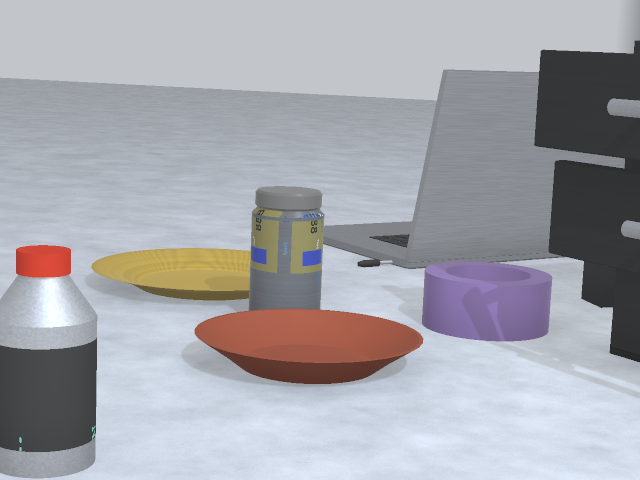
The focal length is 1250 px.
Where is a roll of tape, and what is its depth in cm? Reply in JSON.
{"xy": [486, 301], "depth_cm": 104.6}
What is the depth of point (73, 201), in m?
1.794
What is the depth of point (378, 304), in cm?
117.8
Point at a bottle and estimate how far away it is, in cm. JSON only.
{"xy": [46, 369], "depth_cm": 67.7}
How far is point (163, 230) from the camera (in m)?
1.565
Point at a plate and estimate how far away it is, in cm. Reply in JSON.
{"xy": [308, 343], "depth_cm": 99.7}
